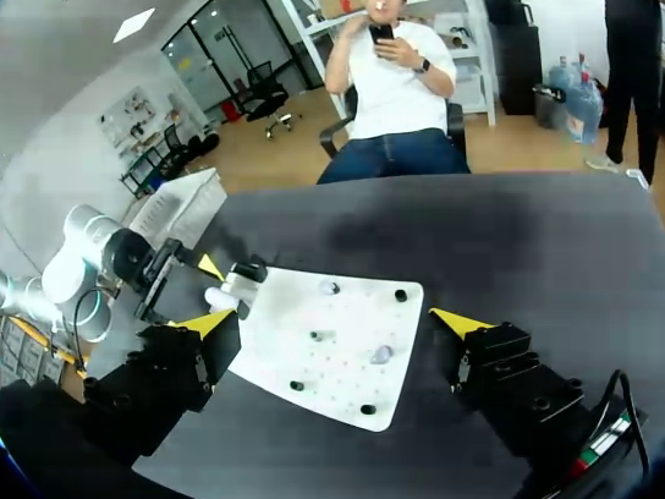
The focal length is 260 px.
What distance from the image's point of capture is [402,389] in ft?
0.697

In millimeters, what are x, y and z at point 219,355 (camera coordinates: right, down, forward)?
(-43, 42, 87)

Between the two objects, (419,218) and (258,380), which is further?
(419,218)

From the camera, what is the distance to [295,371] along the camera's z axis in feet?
0.862

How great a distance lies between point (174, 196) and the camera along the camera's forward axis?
71.3 centimetres

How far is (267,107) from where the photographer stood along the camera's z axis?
257.7 cm

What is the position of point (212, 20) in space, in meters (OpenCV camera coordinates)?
(-1.998, -3.559, 2.542)

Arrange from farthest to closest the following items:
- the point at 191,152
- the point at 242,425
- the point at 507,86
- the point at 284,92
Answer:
the point at 191,152 > the point at 284,92 > the point at 507,86 > the point at 242,425

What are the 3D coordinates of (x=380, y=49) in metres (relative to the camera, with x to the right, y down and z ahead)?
(0.156, -0.656, 0.657)

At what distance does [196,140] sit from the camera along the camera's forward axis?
372.2 cm

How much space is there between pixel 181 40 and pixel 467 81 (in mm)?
4529

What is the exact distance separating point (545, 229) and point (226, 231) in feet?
1.781

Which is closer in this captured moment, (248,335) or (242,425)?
(242,425)

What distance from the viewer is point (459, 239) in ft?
0.927

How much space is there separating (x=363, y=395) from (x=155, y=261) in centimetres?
32.4

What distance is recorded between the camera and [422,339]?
0.235 metres

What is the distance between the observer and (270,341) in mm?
297

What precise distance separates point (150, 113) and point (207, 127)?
1.282 meters

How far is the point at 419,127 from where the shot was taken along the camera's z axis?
2.731 feet

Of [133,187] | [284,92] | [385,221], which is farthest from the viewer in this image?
[133,187]

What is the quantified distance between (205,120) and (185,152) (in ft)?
4.393

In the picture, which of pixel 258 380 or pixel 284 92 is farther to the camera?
pixel 284 92

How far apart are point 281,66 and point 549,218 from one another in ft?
13.600
